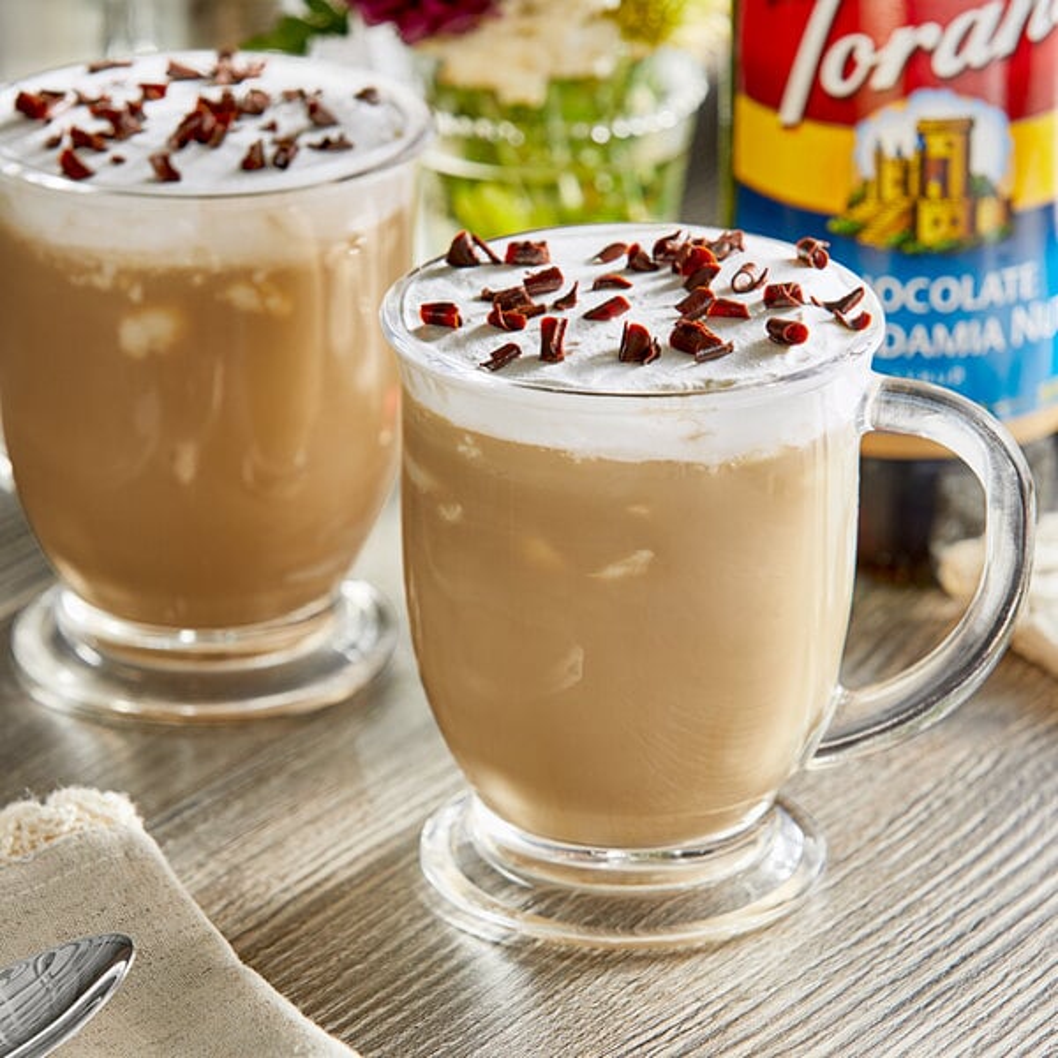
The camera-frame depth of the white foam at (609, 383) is 544 mm.
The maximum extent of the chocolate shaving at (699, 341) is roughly 11 mm.
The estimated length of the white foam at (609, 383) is 83 mm.
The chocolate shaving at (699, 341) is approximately 6 mm in width.
